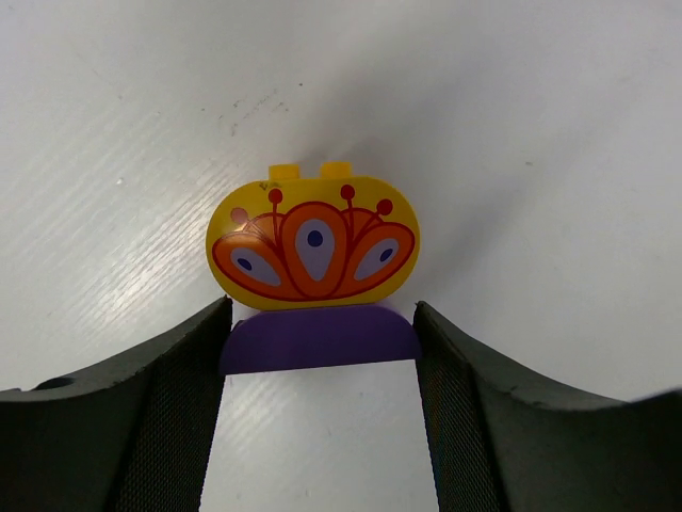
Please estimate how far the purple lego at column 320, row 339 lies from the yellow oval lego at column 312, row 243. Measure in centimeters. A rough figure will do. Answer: 3 centimeters
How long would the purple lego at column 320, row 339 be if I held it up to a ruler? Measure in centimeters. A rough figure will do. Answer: 6 centimeters
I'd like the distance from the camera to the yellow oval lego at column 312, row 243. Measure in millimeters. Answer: 121 millimeters
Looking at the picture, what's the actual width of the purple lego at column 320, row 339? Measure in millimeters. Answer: 17 millimeters
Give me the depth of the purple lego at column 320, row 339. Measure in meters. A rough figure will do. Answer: 0.12 meters
